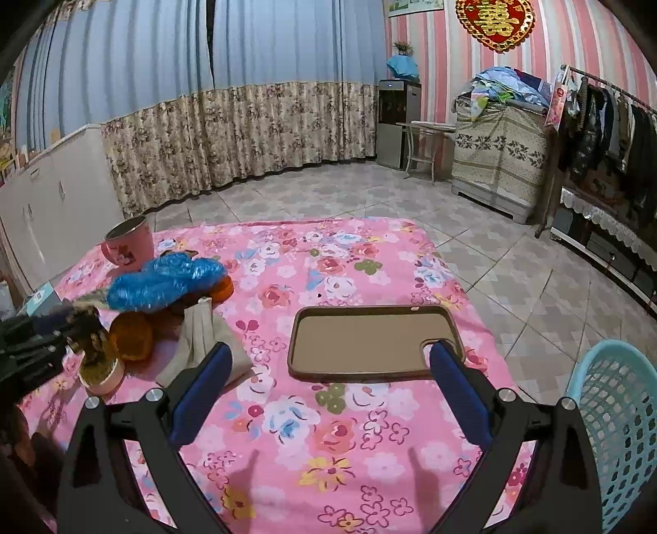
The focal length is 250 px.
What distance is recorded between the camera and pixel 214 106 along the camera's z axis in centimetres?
166.9

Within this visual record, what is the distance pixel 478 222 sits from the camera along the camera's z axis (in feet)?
4.90

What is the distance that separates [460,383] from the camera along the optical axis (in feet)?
0.25

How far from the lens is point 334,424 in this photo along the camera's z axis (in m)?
0.15

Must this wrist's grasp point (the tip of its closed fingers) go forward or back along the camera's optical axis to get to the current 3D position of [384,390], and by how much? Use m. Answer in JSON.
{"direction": "forward", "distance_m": 0.045}

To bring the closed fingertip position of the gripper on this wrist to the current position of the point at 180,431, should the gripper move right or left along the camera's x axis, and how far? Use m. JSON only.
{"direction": "left", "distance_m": 0.046}

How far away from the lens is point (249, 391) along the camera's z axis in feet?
0.57

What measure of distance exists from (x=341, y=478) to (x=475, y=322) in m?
0.19

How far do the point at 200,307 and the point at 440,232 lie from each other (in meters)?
1.41

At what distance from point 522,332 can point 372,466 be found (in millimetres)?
954

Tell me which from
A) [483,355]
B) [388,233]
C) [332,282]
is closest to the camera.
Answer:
[483,355]

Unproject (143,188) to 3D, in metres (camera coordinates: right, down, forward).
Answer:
(-1.623, -0.709, 1.689)

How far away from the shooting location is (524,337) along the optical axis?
2.391 feet

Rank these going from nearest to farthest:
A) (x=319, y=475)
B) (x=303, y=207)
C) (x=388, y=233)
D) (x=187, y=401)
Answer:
1. (x=187, y=401)
2. (x=319, y=475)
3. (x=388, y=233)
4. (x=303, y=207)

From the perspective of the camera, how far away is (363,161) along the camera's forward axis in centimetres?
281.7

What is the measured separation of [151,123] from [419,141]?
2.53 m

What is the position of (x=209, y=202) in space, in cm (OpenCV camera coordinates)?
(-100.1, -55.7, 189.3)

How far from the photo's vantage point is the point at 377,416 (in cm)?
15.6

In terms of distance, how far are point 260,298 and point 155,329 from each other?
4.71 inches

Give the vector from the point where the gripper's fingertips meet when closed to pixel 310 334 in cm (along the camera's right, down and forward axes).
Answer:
(-1.8, 2.2, 9.3)

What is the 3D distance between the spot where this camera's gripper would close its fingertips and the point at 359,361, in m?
0.08

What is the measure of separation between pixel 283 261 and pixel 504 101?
1.95 m

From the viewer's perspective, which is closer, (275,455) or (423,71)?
(275,455)

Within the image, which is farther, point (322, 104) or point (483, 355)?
point (322, 104)

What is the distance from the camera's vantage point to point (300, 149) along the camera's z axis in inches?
94.69

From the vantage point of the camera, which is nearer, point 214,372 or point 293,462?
point 214,372

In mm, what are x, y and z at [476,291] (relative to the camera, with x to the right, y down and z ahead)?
(629, 92, 955)
